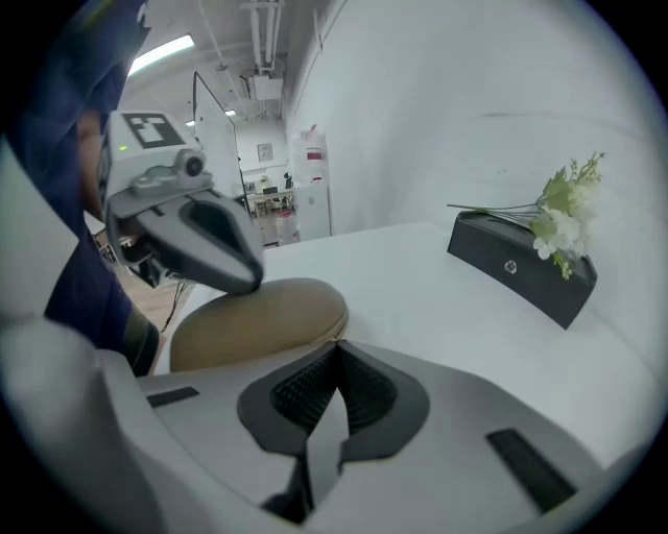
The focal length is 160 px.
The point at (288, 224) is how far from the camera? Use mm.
1965 millimetres
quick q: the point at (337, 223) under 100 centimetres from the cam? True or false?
false
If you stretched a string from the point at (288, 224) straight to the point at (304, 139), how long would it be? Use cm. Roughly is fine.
107 centimetres
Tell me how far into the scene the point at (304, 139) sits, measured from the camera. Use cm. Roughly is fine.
110 centimetres
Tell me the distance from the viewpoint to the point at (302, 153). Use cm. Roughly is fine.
116 centimetres
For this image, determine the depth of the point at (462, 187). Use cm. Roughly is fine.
32 centimetres
